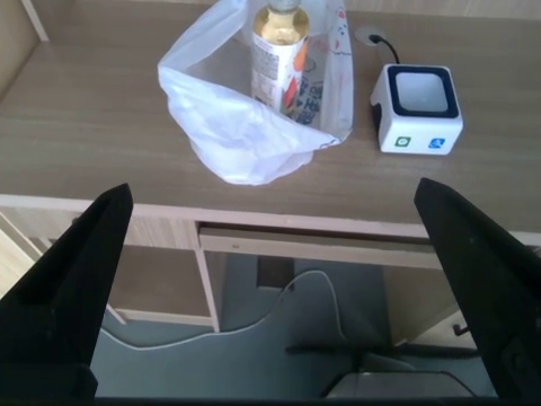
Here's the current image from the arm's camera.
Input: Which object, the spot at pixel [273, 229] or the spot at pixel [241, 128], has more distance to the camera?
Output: The spot at pixel [273, 229].
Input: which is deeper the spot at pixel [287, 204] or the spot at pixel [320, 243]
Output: The spot at pixel [320, 243].
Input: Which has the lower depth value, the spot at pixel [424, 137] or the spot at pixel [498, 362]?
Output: The spot at pixel [498, 362].
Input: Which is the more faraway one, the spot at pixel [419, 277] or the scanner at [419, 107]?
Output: The spot at pixel [419, 277].
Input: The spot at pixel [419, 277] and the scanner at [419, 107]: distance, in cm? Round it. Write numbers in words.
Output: Fifty-eight centimetres.
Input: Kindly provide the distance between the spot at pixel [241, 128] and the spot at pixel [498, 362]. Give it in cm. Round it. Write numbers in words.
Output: Thirty-six centimetres.
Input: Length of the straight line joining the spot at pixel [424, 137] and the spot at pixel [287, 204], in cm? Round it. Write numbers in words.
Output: Twenty-one centimetres.
